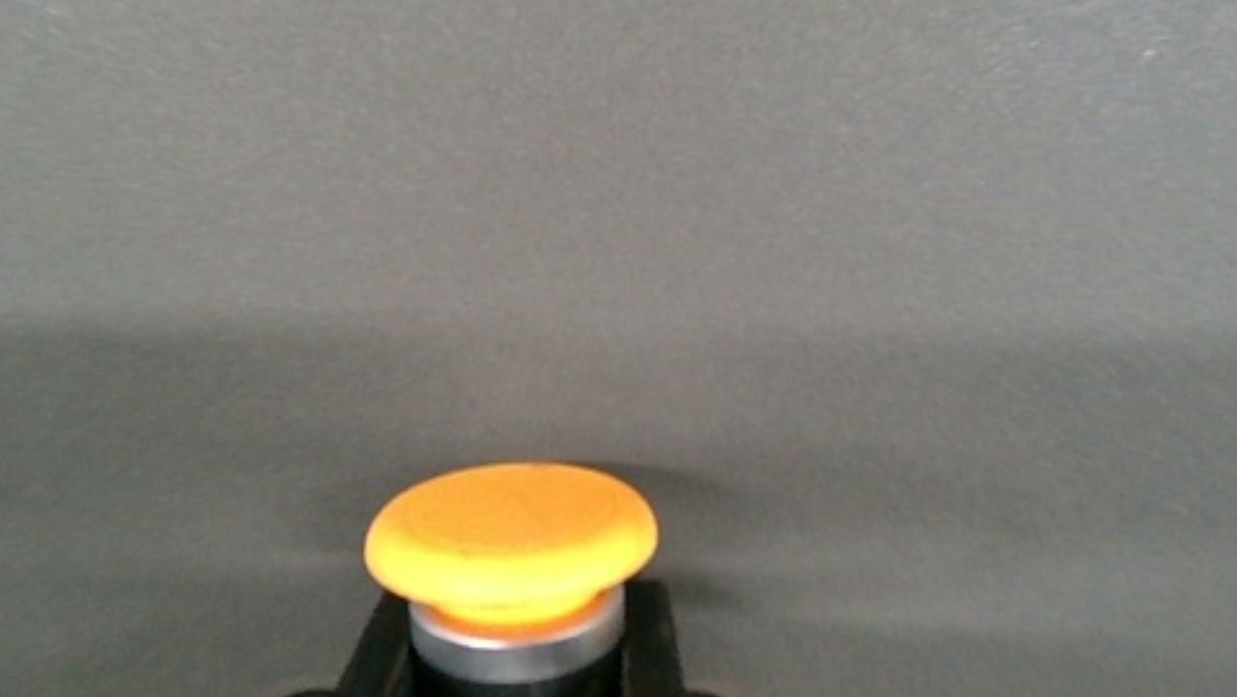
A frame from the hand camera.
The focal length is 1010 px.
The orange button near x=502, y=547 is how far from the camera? 0.133 metres
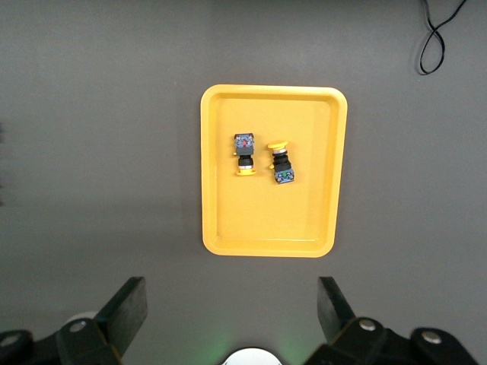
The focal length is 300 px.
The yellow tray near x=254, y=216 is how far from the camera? 0.611 metres
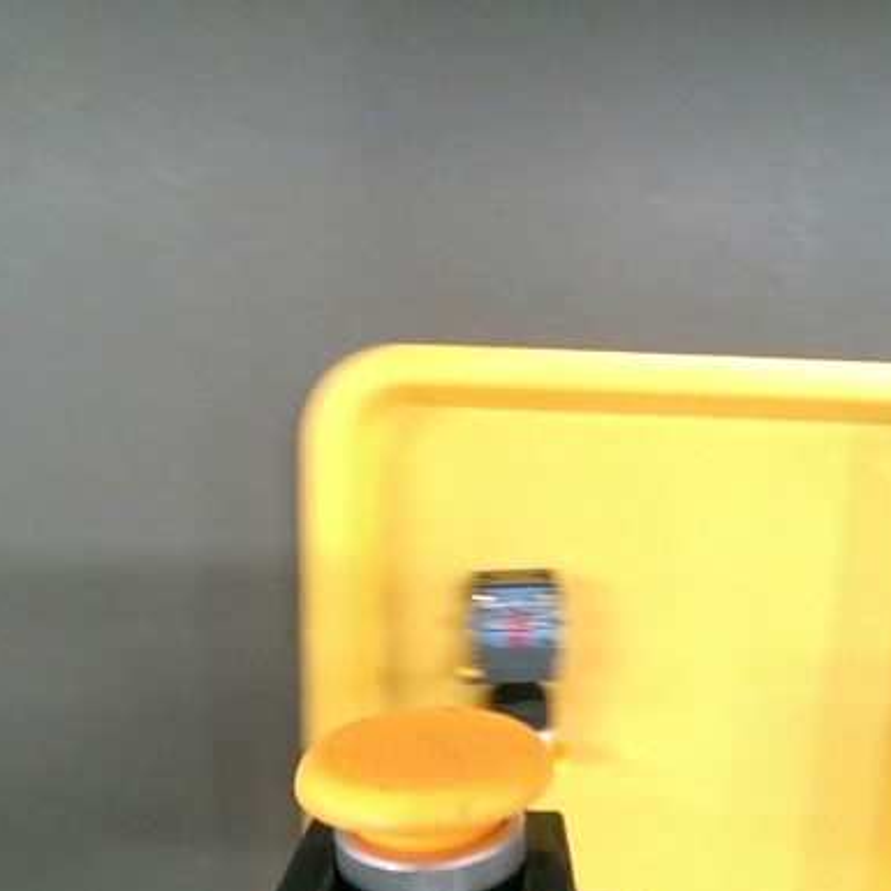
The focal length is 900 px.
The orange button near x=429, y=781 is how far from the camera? 0.132 metres
